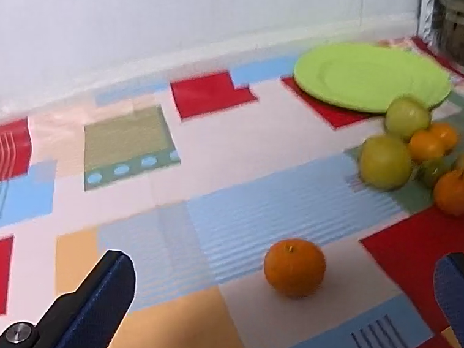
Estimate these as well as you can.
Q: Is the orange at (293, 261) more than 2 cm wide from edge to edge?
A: Yep.
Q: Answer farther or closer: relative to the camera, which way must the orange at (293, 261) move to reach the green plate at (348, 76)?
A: farther
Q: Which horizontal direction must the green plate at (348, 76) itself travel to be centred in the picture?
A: left
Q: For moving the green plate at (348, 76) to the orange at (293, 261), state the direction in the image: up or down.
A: down
